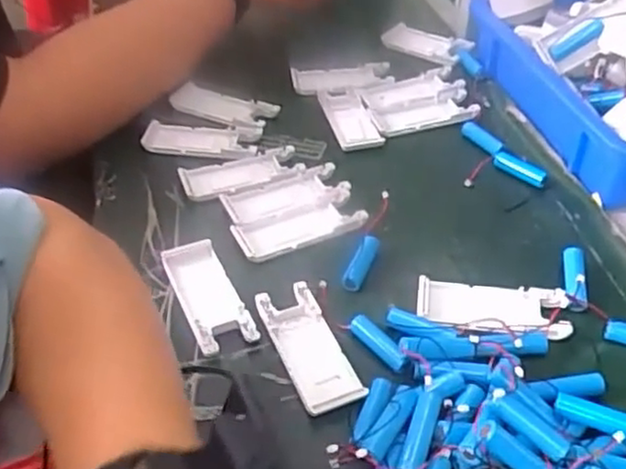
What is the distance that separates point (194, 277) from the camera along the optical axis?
50.8 cm

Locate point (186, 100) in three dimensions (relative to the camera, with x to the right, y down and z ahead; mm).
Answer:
(-124, -132, 670)

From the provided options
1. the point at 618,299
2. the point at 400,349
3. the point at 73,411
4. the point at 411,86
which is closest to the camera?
the point at 73,411

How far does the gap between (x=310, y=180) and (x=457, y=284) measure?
0.16 m

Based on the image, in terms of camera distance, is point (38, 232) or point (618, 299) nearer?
point (38, 232)

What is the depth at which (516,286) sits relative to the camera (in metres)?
0.49

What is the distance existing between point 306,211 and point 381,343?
14.9 cm

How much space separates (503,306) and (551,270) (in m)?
0.05

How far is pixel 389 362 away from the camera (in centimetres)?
45.0

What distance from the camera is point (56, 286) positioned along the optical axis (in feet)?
1.10

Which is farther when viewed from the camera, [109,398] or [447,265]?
[447,265]

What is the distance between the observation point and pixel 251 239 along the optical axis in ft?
1.75

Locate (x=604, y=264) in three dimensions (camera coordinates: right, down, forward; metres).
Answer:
(0.222, 0.023, 0.513)

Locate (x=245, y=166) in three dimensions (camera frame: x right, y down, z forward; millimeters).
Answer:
(-60, -61, 607)

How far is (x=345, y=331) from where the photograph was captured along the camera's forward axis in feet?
1.55

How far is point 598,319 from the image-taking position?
461mm

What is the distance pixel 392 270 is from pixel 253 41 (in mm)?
527

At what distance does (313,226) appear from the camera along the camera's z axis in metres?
0.54

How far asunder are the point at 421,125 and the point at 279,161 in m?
0.15

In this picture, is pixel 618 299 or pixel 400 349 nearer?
pixel 400 349

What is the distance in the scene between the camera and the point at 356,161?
62.7cm

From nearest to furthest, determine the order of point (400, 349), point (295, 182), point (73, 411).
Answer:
point (73, 411)
point (400, 349)
point (295, 182)

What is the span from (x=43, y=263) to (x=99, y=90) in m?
0.34
